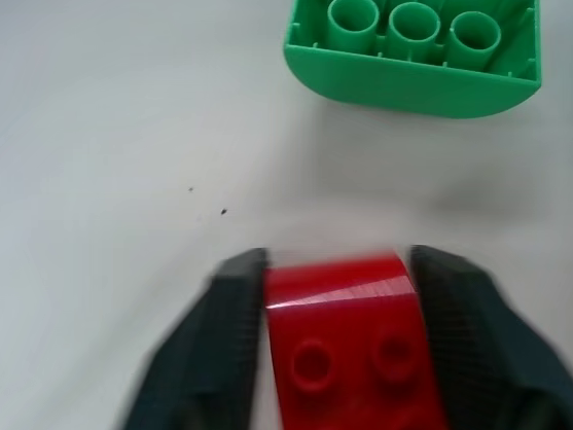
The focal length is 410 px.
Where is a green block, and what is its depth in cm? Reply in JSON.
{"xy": [433, 46], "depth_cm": 10.2}
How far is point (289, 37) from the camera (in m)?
0.094
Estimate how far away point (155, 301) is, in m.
0.108
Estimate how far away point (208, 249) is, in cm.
11.2
